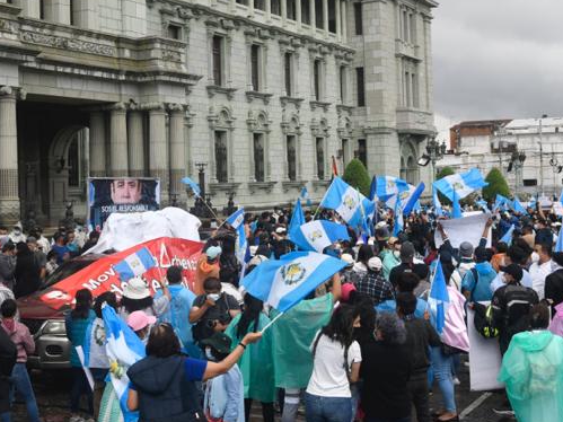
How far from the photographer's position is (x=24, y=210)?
2845 centimetres

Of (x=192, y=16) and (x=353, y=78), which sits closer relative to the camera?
(x=192, y=16)

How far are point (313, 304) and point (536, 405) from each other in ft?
7.06

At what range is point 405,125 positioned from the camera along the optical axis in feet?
183

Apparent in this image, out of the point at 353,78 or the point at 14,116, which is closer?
the point at 14,116

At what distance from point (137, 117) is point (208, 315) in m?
20.2

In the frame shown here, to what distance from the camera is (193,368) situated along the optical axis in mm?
6371

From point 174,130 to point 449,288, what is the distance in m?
19.7

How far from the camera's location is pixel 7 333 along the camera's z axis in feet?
26.3

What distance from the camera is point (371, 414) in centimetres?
760

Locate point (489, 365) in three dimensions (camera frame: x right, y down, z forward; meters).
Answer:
(2.23, 1.65, 9.83)

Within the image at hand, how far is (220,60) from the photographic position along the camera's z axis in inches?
1670

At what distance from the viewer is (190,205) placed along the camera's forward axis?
30988 mm

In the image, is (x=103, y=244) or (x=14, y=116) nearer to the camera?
(x=103, y=244)

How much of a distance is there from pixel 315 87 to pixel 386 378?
44.4m

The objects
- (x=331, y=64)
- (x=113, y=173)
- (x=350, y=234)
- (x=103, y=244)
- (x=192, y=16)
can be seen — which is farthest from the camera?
(x=331, y=64)

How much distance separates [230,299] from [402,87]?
4842 cm

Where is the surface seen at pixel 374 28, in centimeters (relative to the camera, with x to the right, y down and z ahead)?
(569, -1125, 5407)

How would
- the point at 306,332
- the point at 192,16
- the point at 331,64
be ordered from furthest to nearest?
1. the point at 331,64
2. the point at 192,16
3. the point at 306,332

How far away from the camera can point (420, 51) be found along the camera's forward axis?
59.3 meters

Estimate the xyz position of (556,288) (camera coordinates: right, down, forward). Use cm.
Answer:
(308, 86, 1024)

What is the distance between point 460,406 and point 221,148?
105 feet

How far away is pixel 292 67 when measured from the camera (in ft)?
158
